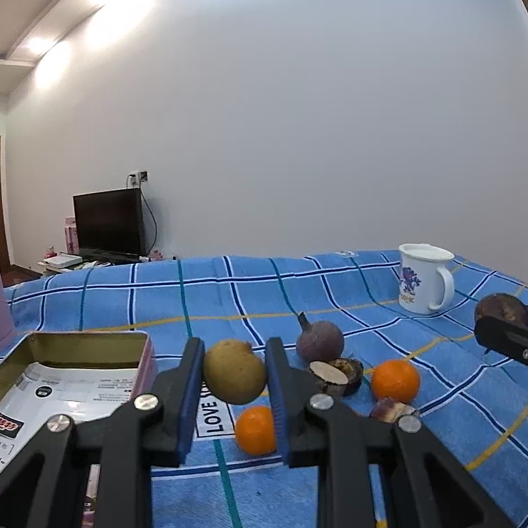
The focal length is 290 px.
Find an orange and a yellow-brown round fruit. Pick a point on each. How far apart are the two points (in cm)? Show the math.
Orange: at (396, 378), depth ≈ 21.6 cm
Yellow-brown round fruit: at (233, 372), depth ≈ 10.4 cm
Gap in the image plane ≈ 15.2 cm
Depth gap = 21.6 - 10.4 = 11.2 cm
Total distance = √(gap in the image plane² + depth gap²) = √(15.2² + 11.2²) = 18.9 cm
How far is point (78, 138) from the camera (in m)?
2.103
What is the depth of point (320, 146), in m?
1.288
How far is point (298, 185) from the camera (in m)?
1.392
